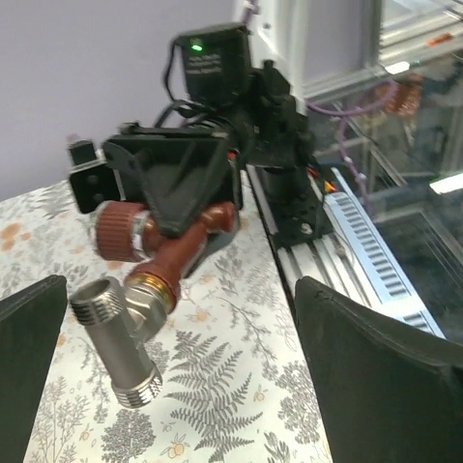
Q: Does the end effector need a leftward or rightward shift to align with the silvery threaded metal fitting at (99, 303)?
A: Left
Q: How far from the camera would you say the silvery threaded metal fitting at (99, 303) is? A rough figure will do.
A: About 132 mm
